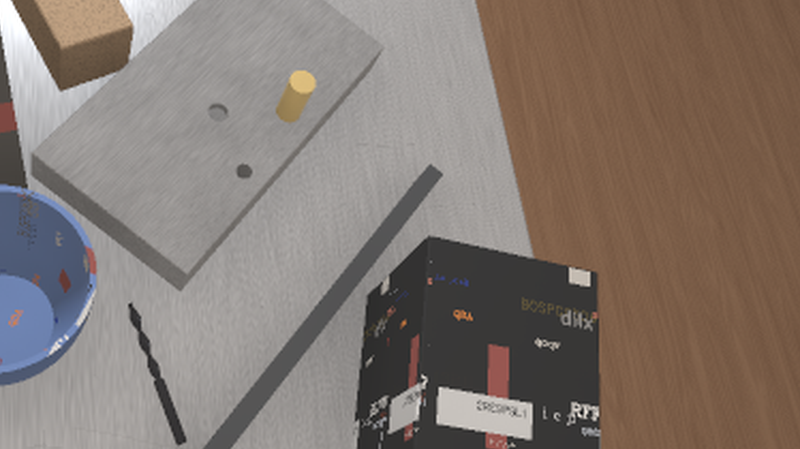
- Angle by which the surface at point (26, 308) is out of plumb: 90°
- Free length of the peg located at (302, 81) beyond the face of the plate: 2.9 cm
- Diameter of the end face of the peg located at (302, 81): 1.2 cm
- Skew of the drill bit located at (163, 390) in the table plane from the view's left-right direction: 64°
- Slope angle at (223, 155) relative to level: 0°
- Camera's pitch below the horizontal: 60°
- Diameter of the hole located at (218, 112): 1.0 cm
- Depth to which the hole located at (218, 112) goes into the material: 0.4 cm
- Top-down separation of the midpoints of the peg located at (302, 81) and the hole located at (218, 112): 3.4 cm
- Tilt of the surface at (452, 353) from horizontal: 0°
